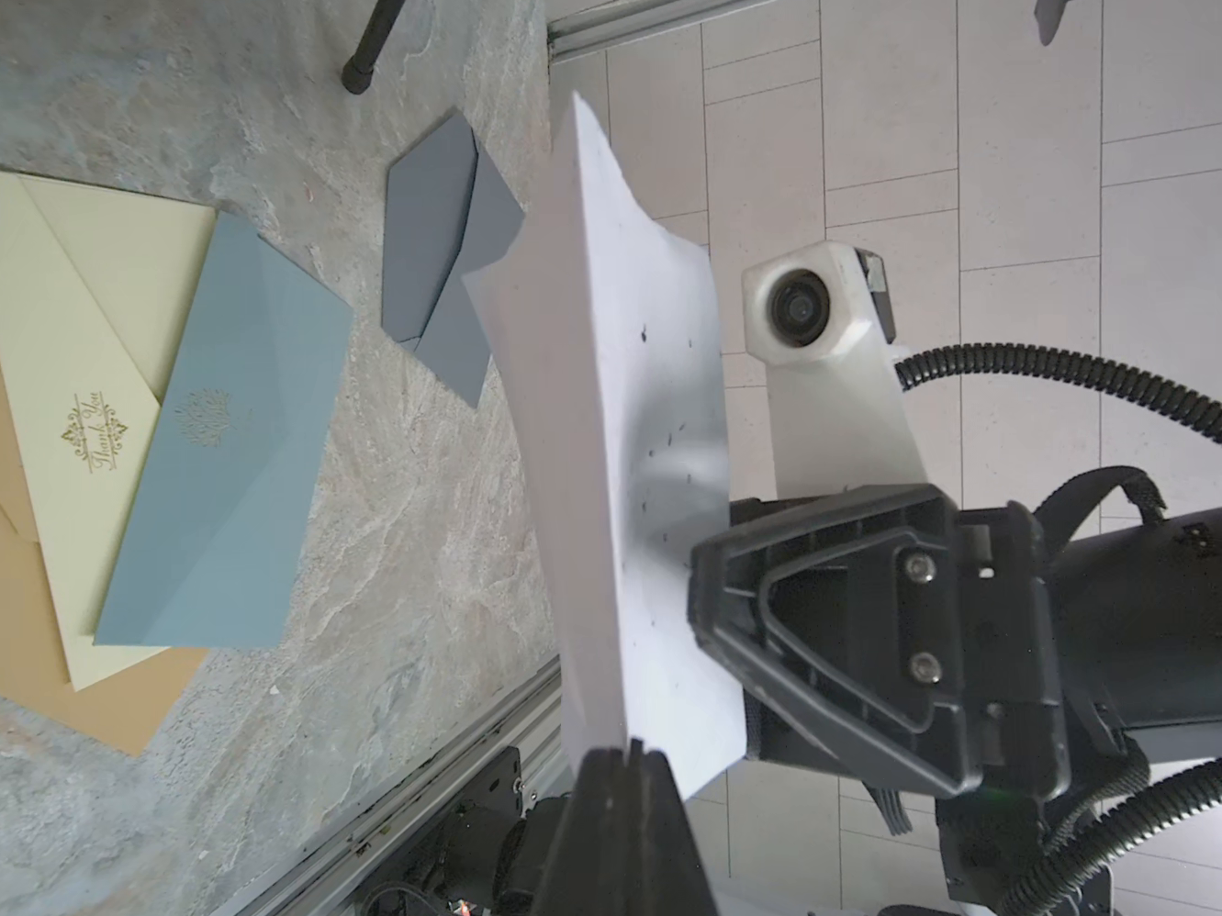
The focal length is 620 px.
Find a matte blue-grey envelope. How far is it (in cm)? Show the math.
Location: (200, 588)
Edges: (156, 426), (318, 473)
Apparent span = sqrt((318 - 156)**2 + (473 - 426)**2) = 169 px
Real span ~ 9.5 cm
Distance = focal length * real span / apparent span = 620 * 9.5 / 169 = 34.9 cm
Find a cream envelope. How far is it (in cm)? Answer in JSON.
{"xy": [90, 260], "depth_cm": 29.5}
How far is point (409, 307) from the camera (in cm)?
49.2
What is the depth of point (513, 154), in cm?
63.4
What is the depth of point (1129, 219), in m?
0.577
